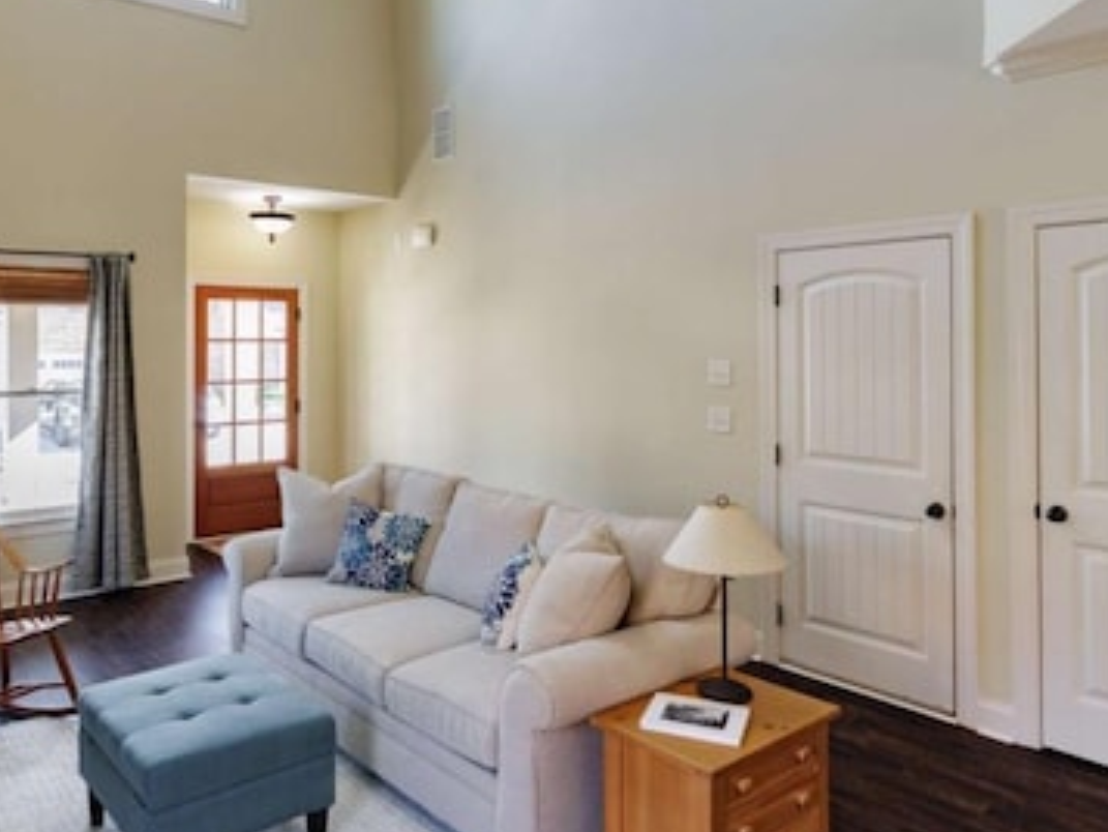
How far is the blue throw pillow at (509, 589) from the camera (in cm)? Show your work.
Edge pixels: (526, 544), (489, 645)
True size: about 39.2 cm
Size in pixels = sqrt((526 - 489)^2 + (645 - 544)^2) = 108 px
Focal length: about 880 px
Depth = focal length * true size / size in pixels = 880 * 39.2 / 108 = 319.4 cm
